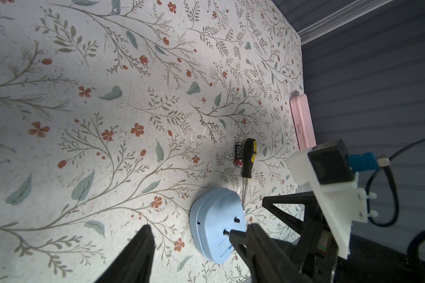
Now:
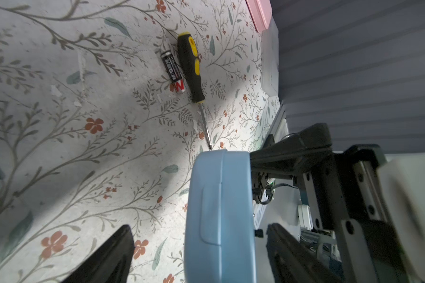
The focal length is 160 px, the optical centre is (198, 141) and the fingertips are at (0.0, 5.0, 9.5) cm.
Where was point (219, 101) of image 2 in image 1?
[259, 186]
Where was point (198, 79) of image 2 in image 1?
[251, 164]
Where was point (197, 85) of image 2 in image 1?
[249, 167]
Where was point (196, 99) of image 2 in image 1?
[245, 175]
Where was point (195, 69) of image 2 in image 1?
[251, 158]
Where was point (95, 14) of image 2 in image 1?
[217, 116]
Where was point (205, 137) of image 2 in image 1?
[242, 204]
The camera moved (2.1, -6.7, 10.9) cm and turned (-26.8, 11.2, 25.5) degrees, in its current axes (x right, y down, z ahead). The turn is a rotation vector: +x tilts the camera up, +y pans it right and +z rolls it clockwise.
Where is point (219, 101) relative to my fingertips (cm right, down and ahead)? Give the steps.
In image 1: (259, 186)
Lens distortion: small, but non-square pixels can throw off triangulation
Estimated depth ≈ 28.1 cm
Right of the camera ≈ 3.8 cm
Down from the camera ≈ -6.7 cm
From the fingertips = (right, down, depth) - fingertips = (3.8, -6.7, 28.1) - (0.0, 5.0, 9.5) = (3.8, -11.7, 18.6) cm
If I closed now, would that point be between the fingertips? no
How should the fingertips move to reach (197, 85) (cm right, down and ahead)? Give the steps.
In image 1: (249, 167)
Lens distortion: small
Corrected for the turn = (249, 167) rotated by (26.8, -11.2, -25.5) degrees = (208, 75)
Parallax in x = 208 - 197 = 11 px
Pixels from centre = 208 - 198 = 10 px
Depth = (focal length × move right - pixels from centre × move ahead) / parallax = (160 × 2.1 - 10 × 10.9) / 11 = (336 - 109) / 11 = 227 / 11 = 20.6 cm
Right of the camera ≈ -0.2 cm
Down from the camera ≈ -6.9 cm
From the fingertips = (right, down, depth) - fingertips = (-0.2, -6.9, 20.6) - (0.0, 5.0, 9.5) = (-0.2, -11.9, 11.1) cm
If I closed now, would that point be between the fingertips? no
